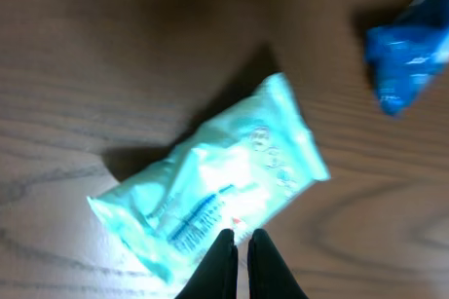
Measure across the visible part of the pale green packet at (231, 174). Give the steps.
Real span ~ 12.0 cm
Opposite edges: (126, 245), (305, 125)
Span in the image = sqrt((305 - 126)**2 + (245 - 125)**2) = 216 px
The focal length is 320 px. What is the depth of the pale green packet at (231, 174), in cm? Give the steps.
Distance from the camera = focal length * real span / span in the image = 320 * 12.0 / 216 = 17.8 cm
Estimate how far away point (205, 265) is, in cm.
7.2
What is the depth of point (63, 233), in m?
0.189
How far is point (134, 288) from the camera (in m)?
0.207
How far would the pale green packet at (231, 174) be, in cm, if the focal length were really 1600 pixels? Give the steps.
Distance from the camera = focal length * real span / span in the image = 1600 * 12.0 / 216 = 88.9 cm
